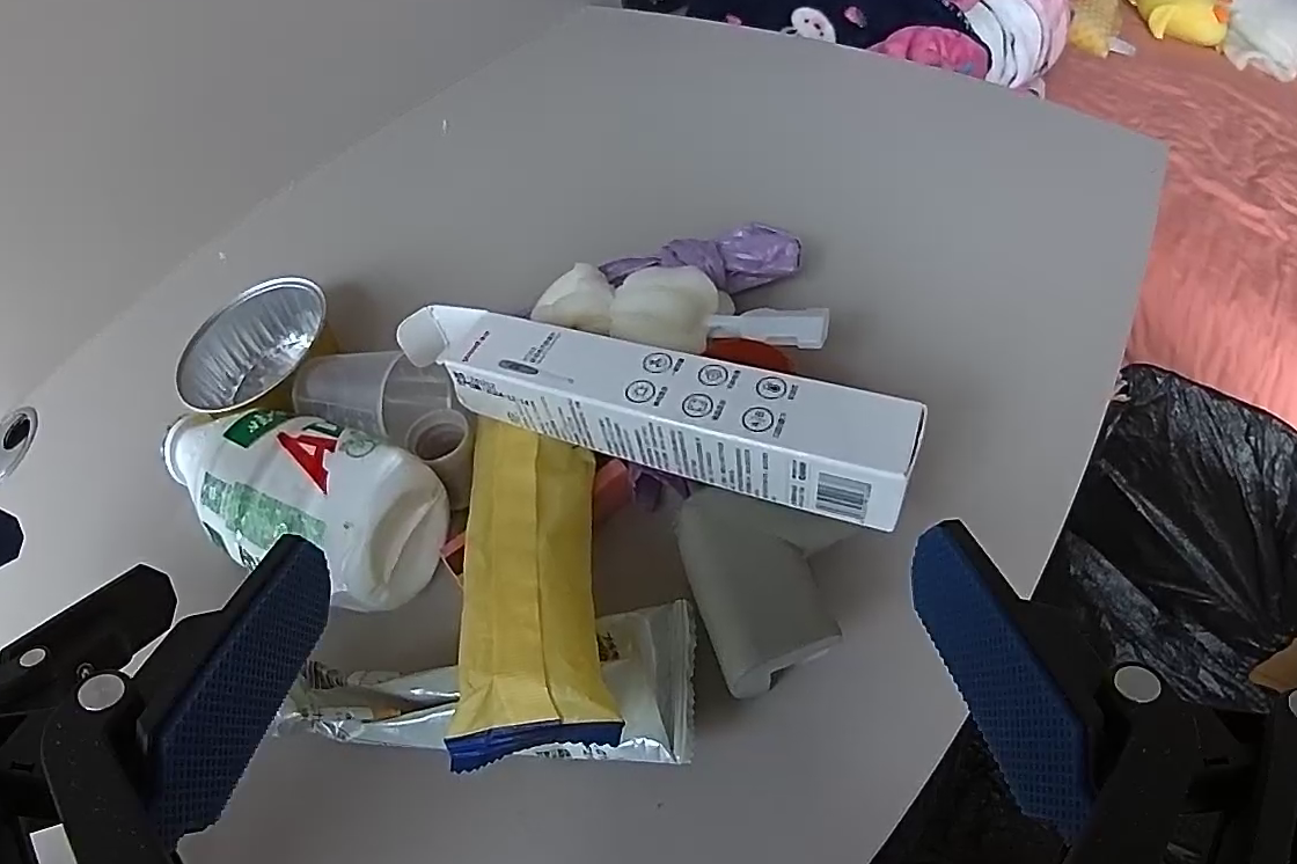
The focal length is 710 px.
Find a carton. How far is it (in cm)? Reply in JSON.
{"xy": [803, 444], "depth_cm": 17.3}
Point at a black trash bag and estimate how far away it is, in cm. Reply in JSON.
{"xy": [1214, 532], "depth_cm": 32.3}
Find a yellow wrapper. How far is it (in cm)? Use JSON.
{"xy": [526, 631], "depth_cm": 16.4}
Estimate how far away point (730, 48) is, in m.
0.479
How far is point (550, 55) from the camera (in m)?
0.526
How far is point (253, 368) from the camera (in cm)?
32.6
